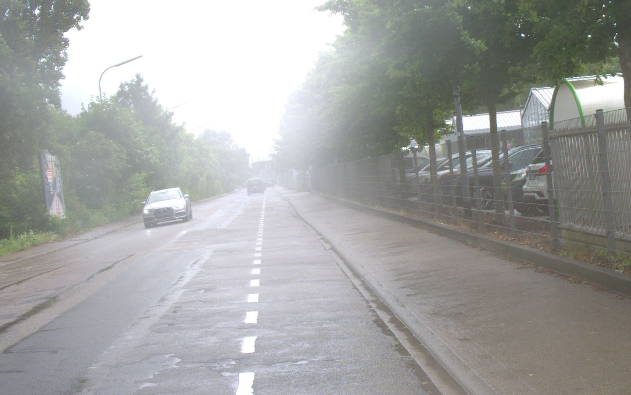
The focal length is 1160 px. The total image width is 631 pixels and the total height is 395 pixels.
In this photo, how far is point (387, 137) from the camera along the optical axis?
36.8 meters

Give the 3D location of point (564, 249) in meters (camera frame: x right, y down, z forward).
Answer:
(3.13, 0.65, 14.68)

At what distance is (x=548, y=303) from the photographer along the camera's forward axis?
37.5ft

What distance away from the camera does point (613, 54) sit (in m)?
13.8

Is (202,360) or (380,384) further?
(202,360)

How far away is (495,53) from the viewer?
67.4 ft

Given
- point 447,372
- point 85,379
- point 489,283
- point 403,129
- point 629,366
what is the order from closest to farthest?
point 629,366 → point 447,372 → point 85,379 → point 489,283 → point 403,129

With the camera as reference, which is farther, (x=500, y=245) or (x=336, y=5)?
(x=336, y=5)

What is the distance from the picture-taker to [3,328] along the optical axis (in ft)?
44.0

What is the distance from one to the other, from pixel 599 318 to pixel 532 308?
1.27m

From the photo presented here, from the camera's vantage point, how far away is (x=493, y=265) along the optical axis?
16.1 m

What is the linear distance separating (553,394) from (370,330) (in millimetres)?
4201

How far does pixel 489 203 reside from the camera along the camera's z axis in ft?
63.9

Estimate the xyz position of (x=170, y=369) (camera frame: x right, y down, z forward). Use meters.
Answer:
(-1.15, 1.35, 9.26)

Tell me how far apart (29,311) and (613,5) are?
8.15 metres

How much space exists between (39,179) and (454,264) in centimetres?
3585

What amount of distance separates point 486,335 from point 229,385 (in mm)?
2565

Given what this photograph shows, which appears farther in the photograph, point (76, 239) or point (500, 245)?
point (76, 239)

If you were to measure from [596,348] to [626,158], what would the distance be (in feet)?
13.6

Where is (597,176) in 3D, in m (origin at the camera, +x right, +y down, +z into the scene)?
(3.31, -0.24, 13.66)

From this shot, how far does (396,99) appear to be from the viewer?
2704 centimetres

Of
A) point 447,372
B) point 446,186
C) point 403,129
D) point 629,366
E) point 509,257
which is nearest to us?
point 629,366

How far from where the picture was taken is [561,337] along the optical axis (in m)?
9.49
